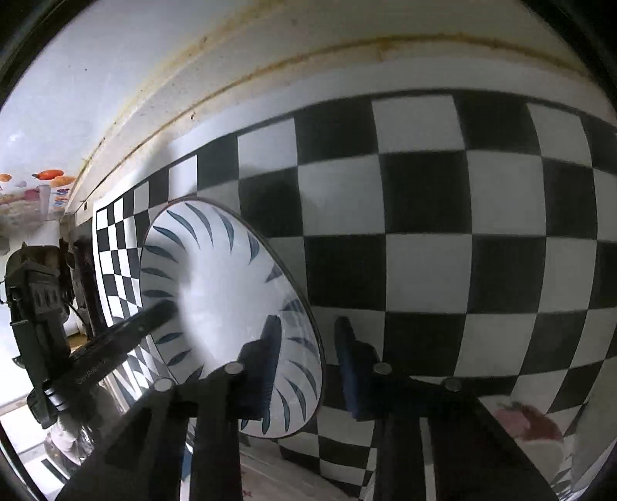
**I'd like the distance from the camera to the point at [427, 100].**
8.3 cm.

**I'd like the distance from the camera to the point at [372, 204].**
10.7 cm.

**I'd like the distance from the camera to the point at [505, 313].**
8.6 cm.

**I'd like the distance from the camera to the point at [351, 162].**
10.7 cm.

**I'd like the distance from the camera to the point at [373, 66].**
8.8 cm.

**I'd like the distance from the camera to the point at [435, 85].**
7.9 cm.

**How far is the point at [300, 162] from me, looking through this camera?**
11.9 cm.

